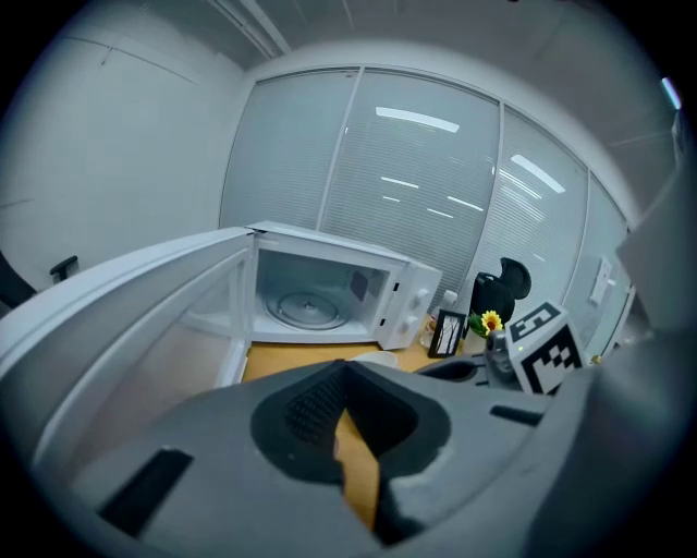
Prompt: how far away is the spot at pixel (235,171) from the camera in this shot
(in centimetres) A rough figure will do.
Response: I'd estimate 117 cm.

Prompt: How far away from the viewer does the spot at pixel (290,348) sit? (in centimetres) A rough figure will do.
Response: Close to 36 cm.

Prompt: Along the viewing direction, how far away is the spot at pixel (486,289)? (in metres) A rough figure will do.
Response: I'd estimate 0.70 m.

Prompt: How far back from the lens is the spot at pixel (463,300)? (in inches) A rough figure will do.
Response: 39 in, roughly.

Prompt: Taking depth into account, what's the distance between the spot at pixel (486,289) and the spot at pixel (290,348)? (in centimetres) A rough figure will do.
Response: I'd say 92 cm.

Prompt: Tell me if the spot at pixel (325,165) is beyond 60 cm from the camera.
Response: Yes

